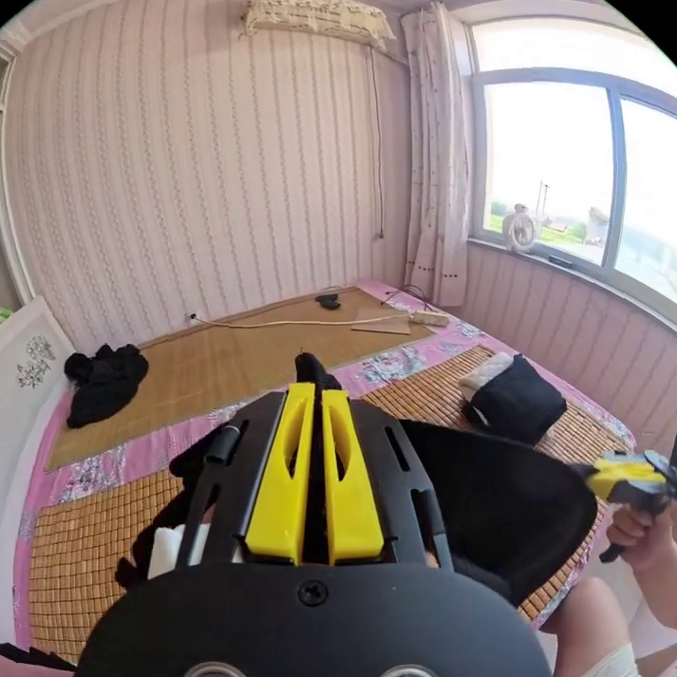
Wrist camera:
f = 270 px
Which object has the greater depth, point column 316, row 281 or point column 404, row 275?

point column 404, row 275

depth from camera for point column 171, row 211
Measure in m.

1.30 m

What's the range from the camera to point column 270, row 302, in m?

1.86 m

